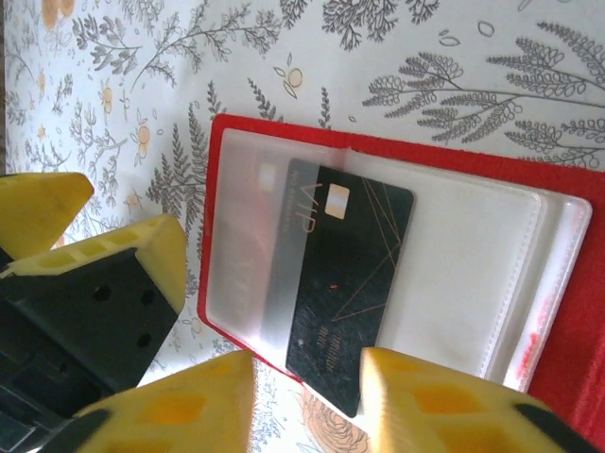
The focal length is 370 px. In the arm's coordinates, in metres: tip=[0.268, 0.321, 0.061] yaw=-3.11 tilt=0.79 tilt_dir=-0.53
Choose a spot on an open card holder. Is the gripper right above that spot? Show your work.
Open card holder: at (577, 321)
Going straight down, the gripper lands at: (385, 326)
Offset right in the picture: about 0.052 m
Offset up in the picture: about 0.009 m
Picture right, in the arm's axes = (cos(yaw), sin(yaw)) = (cos(-3.11), sin(-3.11)) = (-1.000, -0.032)
Picture up, in the arm's axes = (-sin(yaw), cos(yaw)) = (0.032, -1.000)
Move = offset right * picture right + offset up * picture up = 0.052 * (-1.000, -0.032) + 0.009 * (0.032, -1.000) = (-0.052, -0.011) m
Goal = tip + move = (0.268, 0.321) + (-0.052, -0.011) = (0.216, 0.310) m
Length of the move = sqrt((-0.052)^2 + (-0.011)^2) = 0.053 m
Lined up (within 0.02 m)? 0.053 >= 0.02, so no
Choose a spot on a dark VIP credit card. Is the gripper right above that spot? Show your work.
Dark VIP credit card: at (346, 283)
Going straight down, the gripper lands at: (385, 326)
Offset right in the picture: about -0.015 m
Offset up in the picture: about 0.012 m
Picture right, in the arm's axes = (cos(yaw), sin(yaw)) = (cos(-3.11), sin(-3.11)) = (-1.000, -0.032)
Picture up, in the arm's axes = (-sin(yaw), cos(yaw)) = (0.032, -1.000)
Move = offset right * picture right + offset up * picture up = -0.015 * (-1.000, -0.032) + 0.012 * (0.032, -1.000) = (0.015, -0.012) m
Goal = tip + move = (0.268, 0.321) + (0.015, -0.012) = (0.283, 0.309) m
Length of the move = sqrt(0.015^2 + (-0.012)^2) = 0.019 m
Lined up (within 0.02 m)? 0.019 < 0.02, so yes
